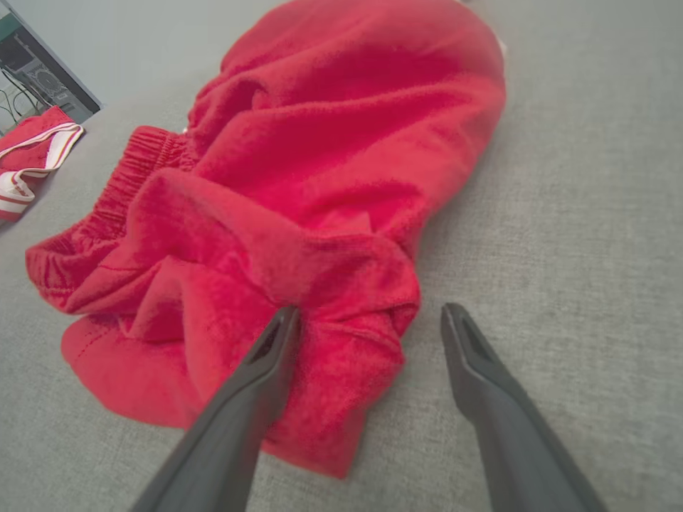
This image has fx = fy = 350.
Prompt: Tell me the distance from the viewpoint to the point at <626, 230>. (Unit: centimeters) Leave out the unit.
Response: 9.9

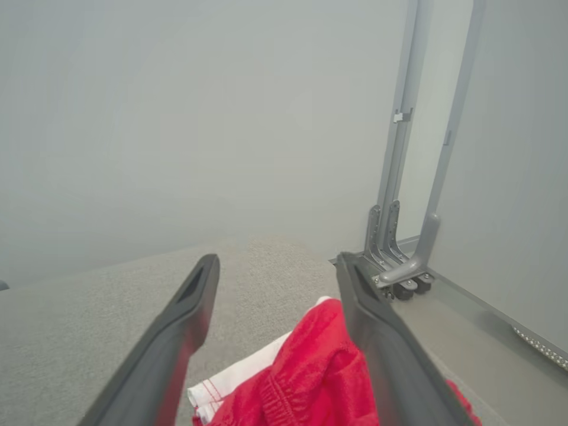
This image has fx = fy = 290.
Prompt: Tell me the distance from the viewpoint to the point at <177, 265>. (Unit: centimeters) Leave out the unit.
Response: 37.7

